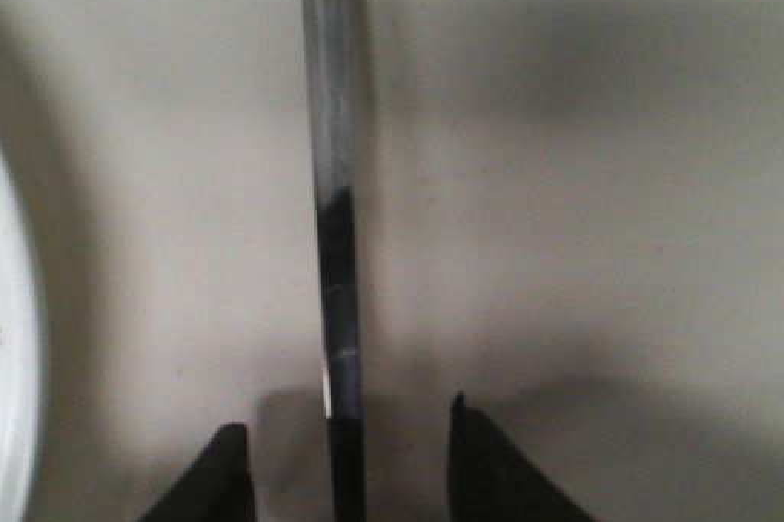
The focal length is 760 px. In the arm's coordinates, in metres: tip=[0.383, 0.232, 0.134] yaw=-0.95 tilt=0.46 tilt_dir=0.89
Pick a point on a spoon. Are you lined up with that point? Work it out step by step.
Spoon: at (345, 372)
Where the gripper would land: (366, 459)
Error right in the image: about -0.003 m
Error up in the image: about 0.015 m
Image right, in the arm's axes = (cos(yaw), sin(yaw)) = (cos(-0.95), sin(-0.95)) = (0.582, -0.813)
Image up, in the arm's axes = (-sin(yaw), cos(yaw)) = (0.813, 0.582)
Move = error right * image right + error up * image up = -0.003 * (0.582, -0.813) + 0.015 * (0.813, 0.582) = (0.010, 0.011) m
Goal = tip + move = (0.383, 0.232) + (0.010, 0.011) = (0.393, 0.243) m
Distance to move = sqrt(0.010^2 + 0.011^2) = 0.015 m
Lined up (within 0.02 m)? 0.015 < 0.02, so yes
